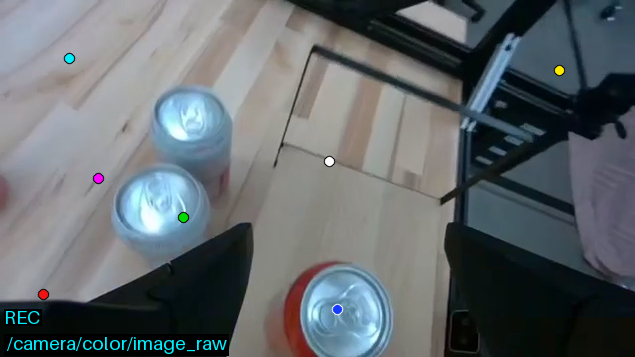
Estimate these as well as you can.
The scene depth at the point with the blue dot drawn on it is twenty centimetres.
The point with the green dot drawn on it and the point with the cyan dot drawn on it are thirty-two centimetres apart.
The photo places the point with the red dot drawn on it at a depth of twenty-seven centimetres.
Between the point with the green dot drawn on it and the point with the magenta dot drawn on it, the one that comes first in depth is the point with the green dot drawn on it.
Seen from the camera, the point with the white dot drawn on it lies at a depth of thirty-eight centimetres.
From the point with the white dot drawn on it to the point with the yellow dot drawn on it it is two hundred twelve centimetres.
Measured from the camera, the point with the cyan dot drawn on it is thirty-nine centimetres away.
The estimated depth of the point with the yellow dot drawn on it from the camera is one hundred eighty-six centimetres.
